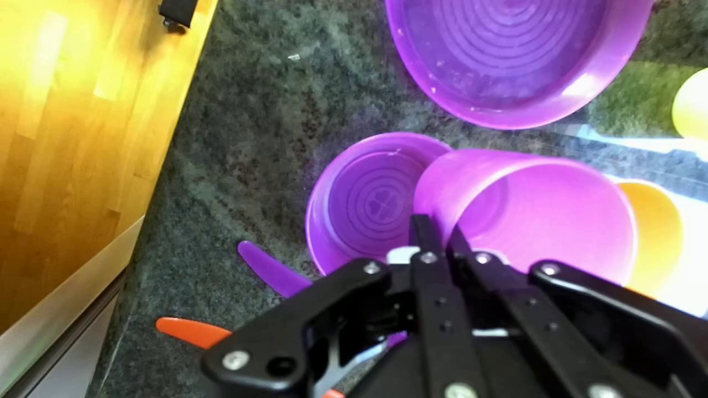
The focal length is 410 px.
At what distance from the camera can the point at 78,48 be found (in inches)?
40.86

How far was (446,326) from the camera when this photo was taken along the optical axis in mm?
89

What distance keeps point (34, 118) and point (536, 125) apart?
1.261m

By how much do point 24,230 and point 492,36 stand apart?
136.1cm

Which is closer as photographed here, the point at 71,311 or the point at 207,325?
the point at 207,325

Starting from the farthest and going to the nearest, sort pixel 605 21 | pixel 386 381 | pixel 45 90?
pixel 45 90, pixel 605 21, pixel 386 381

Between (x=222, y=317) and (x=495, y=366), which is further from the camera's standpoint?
(x=222, y=317)

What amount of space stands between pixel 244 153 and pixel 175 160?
0.153ft

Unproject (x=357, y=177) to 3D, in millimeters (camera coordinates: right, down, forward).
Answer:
(0, -17, 299)

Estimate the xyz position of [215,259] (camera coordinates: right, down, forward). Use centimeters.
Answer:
(-10.6, 4.4, 30.4)

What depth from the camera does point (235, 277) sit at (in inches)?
12.20

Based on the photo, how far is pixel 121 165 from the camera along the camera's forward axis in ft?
3.757

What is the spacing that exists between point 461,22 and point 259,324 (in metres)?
0.256

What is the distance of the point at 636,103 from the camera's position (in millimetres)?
318

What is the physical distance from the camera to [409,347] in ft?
0.296

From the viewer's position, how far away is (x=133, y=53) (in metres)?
1.062

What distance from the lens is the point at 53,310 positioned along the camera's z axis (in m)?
0.583

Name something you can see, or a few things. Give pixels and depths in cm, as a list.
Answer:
- purple utensil [274, 271]: 31.0 cm
- purple plate [508, 44]: 28.7 cm
- purple cup [552, 215]: 18.9 cm
- purple bowl [368, 207]: 30.6 cm
- orange utensil [191, 331]: 31.5 cm
